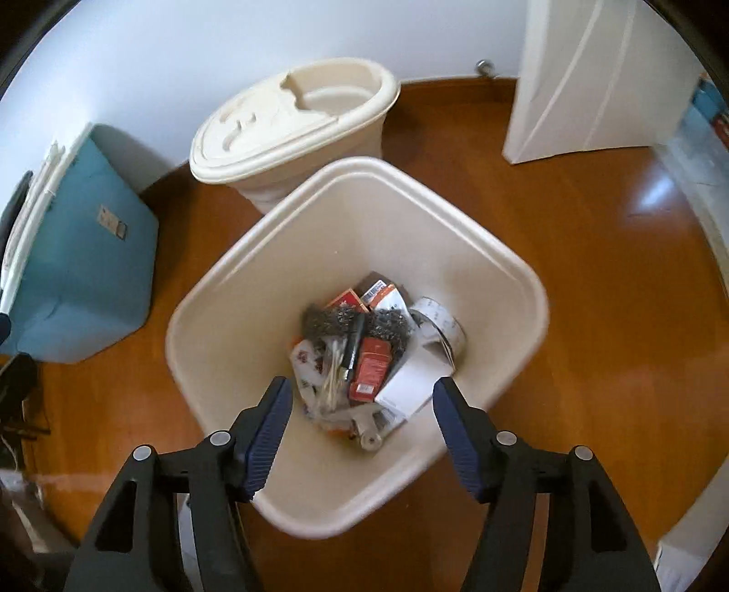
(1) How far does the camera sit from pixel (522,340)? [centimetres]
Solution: I'd estimate 15.8 cm.
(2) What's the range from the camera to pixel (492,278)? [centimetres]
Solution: 19.6 cm, roughly.
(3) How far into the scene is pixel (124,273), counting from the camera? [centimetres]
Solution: I'd say 45.5 cm.
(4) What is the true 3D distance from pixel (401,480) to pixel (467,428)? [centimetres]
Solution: Approximately 8.7 cm.
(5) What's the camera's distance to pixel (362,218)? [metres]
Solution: 0.275 m.
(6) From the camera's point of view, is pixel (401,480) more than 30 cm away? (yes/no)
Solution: no
